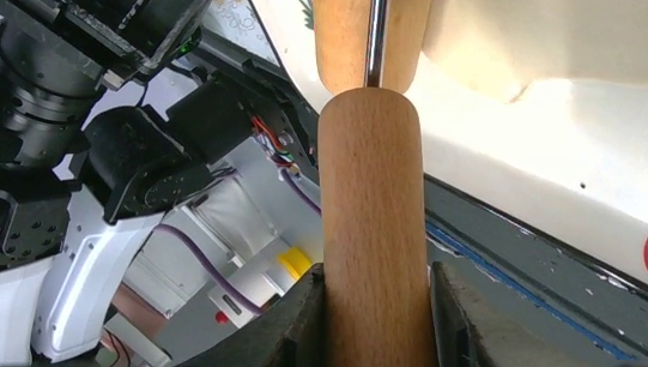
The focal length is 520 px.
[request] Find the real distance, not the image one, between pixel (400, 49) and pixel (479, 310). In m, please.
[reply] 0.089
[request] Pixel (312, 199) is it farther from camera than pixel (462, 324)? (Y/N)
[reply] Y.
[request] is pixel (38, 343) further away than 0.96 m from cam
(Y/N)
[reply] N.
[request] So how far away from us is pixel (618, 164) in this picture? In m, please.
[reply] 0.164
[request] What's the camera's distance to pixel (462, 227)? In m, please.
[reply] 0.304
